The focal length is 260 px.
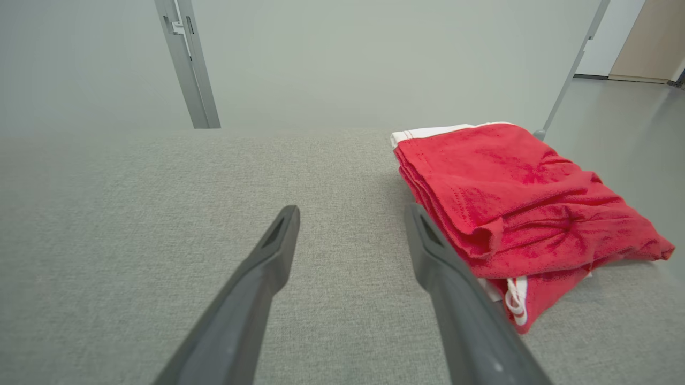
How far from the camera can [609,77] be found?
2.645 meters

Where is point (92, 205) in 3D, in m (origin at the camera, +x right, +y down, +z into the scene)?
(-0.238, 0.013, 0.244)

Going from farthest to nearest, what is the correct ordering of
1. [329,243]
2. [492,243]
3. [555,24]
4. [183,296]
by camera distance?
[555,24] → [329,243] → [183,296] → [492,243]

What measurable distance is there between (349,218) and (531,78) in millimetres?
760

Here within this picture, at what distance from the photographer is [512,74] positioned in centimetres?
69.3

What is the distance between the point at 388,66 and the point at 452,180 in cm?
55.6

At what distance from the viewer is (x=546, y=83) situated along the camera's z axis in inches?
28.17

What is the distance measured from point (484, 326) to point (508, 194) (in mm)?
151

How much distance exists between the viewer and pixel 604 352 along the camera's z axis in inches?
6.57

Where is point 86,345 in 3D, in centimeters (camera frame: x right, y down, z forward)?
(-15.6, 9.4, 15.3)

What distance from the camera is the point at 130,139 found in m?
0.367

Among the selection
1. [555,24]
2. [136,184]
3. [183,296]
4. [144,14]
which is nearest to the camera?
[183,296]

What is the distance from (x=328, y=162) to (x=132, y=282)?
0.218 metres

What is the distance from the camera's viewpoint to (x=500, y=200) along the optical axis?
0.180m

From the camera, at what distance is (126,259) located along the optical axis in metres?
0.200

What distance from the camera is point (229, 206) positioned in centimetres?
25.2

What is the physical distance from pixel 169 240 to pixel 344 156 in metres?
0.211

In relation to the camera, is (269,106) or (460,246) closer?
(460,246)

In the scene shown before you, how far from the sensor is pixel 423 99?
2.359 feet

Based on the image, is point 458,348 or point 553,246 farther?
point 553,246

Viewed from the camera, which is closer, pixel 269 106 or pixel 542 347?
pixel 542 347

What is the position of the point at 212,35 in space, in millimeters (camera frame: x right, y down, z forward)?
(-295, -356, 590)

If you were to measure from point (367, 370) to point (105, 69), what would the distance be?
84.0cm
